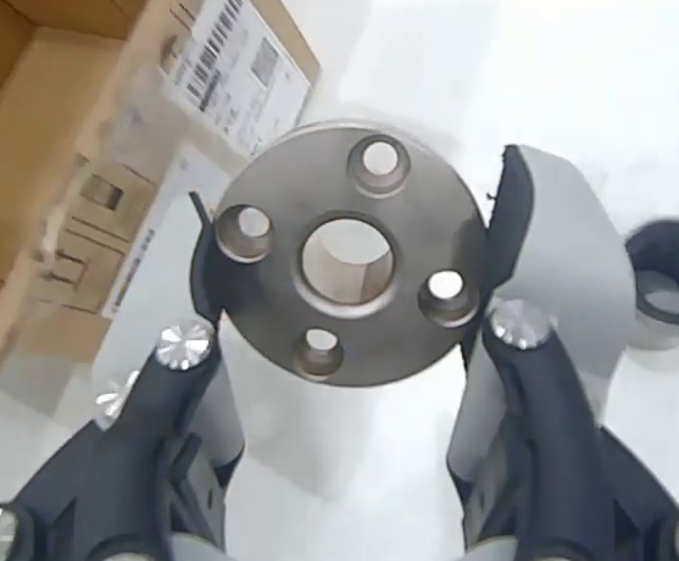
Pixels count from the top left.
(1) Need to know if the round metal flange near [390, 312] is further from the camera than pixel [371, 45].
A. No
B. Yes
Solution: A
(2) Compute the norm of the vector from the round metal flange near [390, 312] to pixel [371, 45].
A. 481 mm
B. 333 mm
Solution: B
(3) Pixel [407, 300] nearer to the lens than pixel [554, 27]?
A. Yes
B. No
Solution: A
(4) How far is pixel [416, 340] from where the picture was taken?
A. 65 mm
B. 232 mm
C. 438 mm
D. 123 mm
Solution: D
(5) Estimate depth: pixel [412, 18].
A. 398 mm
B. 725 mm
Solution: A
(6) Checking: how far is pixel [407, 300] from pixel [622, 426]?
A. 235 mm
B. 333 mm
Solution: A
